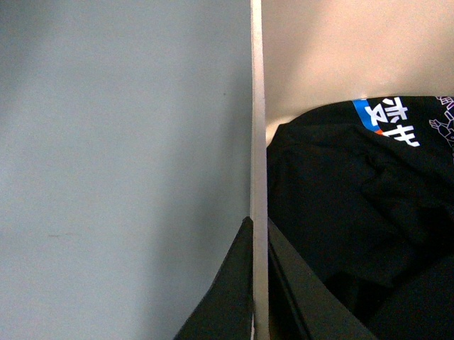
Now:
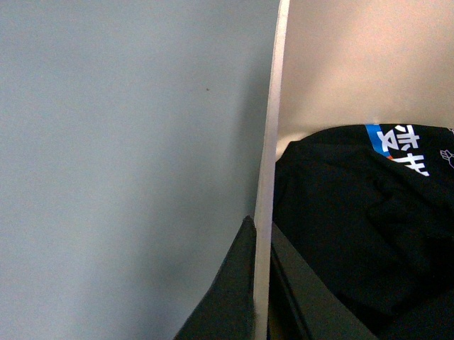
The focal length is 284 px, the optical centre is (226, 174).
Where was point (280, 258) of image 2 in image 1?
on the gripper
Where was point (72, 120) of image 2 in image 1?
[137, 132]
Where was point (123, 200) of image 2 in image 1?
[181, 187]
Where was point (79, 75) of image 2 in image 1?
[139, 98]
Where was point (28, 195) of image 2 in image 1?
[113, 187]
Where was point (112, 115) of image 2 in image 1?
[166, 126]
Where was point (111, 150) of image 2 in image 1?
[169, 152]
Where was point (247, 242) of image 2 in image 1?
on the gripper
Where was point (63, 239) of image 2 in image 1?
[142, 216]
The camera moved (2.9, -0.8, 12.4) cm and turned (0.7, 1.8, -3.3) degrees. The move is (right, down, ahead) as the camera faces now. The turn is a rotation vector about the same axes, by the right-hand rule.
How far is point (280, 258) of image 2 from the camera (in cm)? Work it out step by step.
Match in image 1: it moves with the camera, so can't triangulate
Depth ≈ 7.6 cm
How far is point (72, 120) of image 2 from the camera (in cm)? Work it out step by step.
Match in image 1: (137, 132)
Lens distortion: small
With the camera's turn undone = (137, 132) rotated by (-0.7, -1.8, 3.3) degrees = (130, 130)
Parallax in x = 130 − 72 = 58 px
Pixels from centre = 130 − 226 = -96 px
Depth = (focal length × move right − pixels from centre × move ahead) / parallax = (284 × 2.9 − (-96) × 12.4) / 58 = (823.6 − (-1190.4)) / 58 = 2014 / 58 = 34.7 cm
